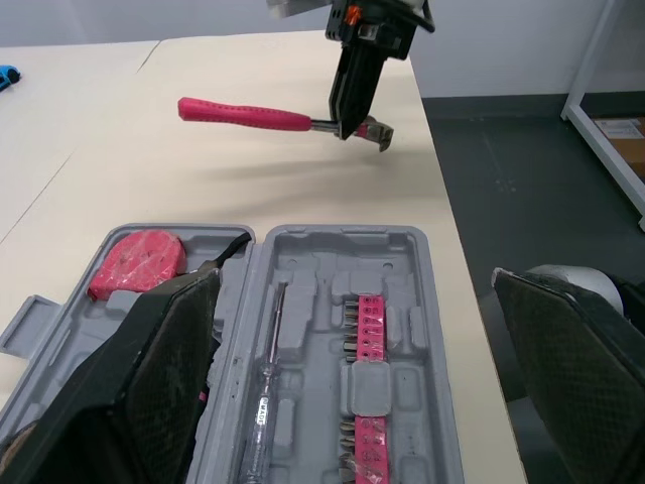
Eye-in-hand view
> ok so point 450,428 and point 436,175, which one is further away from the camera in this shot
point 436,175
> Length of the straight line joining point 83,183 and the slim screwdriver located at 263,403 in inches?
12.2 inches
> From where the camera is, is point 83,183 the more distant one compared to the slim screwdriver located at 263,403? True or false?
true
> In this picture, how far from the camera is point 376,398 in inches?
8.4 inches
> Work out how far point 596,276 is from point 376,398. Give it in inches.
9.3 inches
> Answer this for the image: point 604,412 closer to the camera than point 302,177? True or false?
true
